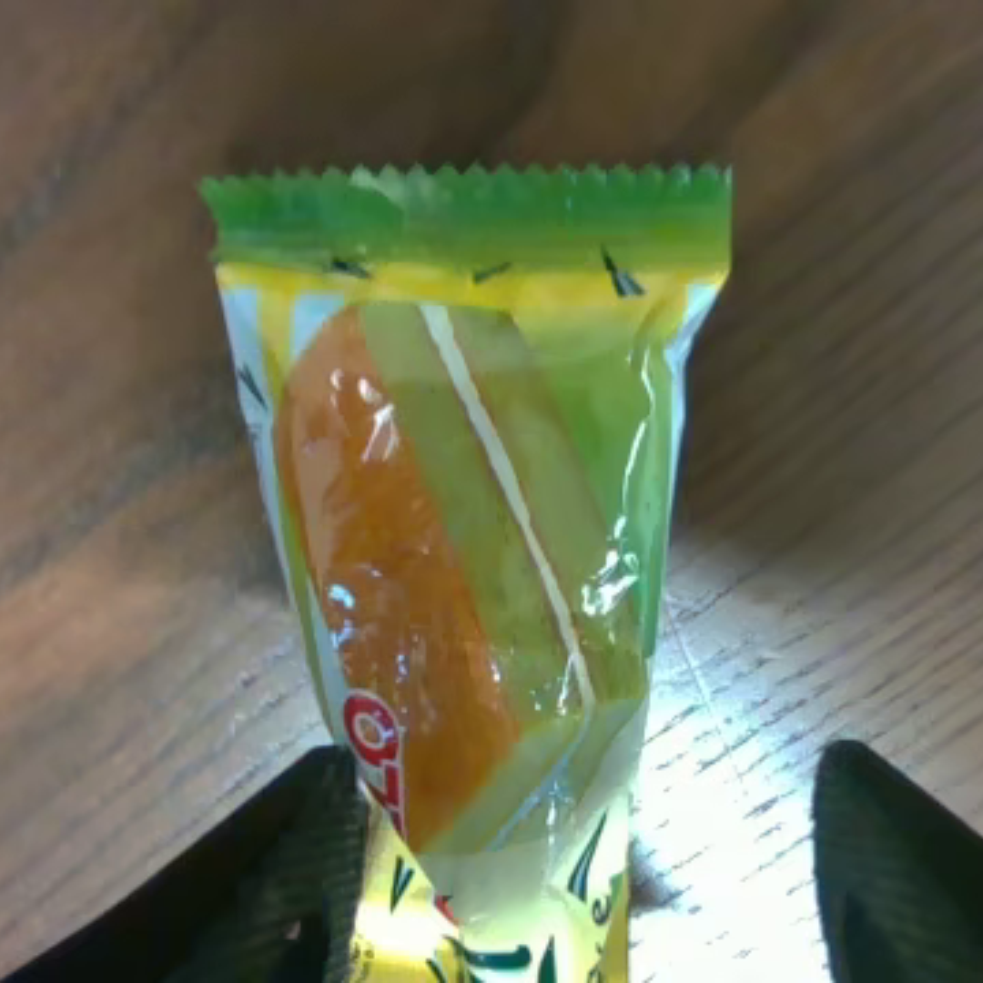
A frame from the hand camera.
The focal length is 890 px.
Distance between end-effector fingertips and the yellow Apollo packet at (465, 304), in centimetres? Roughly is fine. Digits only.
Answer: 5
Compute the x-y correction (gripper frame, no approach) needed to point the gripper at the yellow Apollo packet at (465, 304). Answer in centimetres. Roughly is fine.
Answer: left: 1, up: 5
